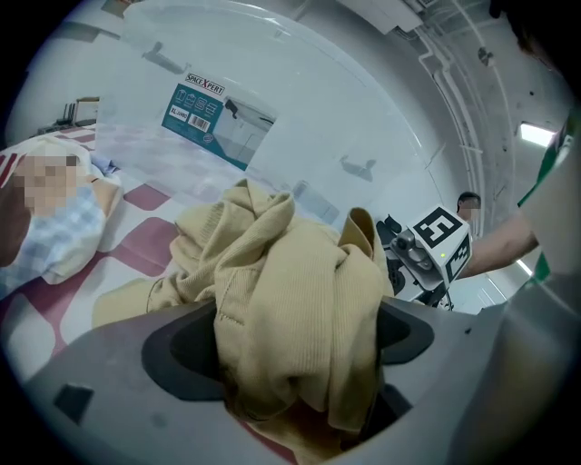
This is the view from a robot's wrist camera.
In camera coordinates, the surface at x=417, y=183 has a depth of 64.2 inches.
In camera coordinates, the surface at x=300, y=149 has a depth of 29.3 inches.
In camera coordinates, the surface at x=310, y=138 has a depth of 28.3 inches.
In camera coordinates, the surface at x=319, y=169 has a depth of 31.5 inches.
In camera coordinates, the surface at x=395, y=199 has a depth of 69.7 inches.
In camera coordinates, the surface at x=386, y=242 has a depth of 63.6 inches.
